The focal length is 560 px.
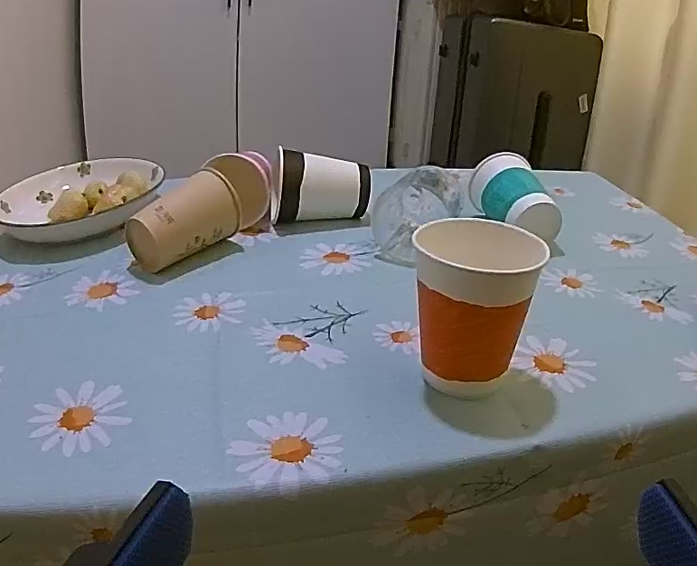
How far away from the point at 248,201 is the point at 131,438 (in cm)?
27.6

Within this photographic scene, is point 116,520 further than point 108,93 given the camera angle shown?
No

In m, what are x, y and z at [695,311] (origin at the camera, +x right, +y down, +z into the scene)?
(0.308, 0.020, 0.429)

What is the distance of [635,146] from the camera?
1301 millimetres

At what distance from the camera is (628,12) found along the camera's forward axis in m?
1.21

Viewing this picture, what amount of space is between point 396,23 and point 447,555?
169.4cm

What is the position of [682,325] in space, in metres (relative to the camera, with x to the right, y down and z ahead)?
(0.277, 0.032, 0.406)

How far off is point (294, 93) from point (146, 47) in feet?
1.65

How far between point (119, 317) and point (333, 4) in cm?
151.0

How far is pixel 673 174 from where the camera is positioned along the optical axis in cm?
119.2

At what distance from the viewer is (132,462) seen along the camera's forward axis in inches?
10.72

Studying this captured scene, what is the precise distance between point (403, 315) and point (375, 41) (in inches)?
59.41

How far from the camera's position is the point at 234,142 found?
1760 mm

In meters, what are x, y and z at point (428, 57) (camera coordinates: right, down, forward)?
(0.224, -0.679, 1.569)

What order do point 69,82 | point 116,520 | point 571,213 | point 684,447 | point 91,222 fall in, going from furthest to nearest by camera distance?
1. point 69,82
2. point 571,213
3. point 91,222
4. point 684,447
5. point 116,520

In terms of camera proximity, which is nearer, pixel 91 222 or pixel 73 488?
pixel 73 488

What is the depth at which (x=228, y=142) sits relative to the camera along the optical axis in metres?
1.76

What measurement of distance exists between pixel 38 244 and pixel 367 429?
1.346 feet

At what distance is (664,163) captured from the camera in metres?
1.21

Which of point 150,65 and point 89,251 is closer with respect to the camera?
point 89,251

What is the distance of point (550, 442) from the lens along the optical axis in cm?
29.2

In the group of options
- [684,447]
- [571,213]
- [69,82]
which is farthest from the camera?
[69,82]

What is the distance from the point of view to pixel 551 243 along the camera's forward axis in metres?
0.52
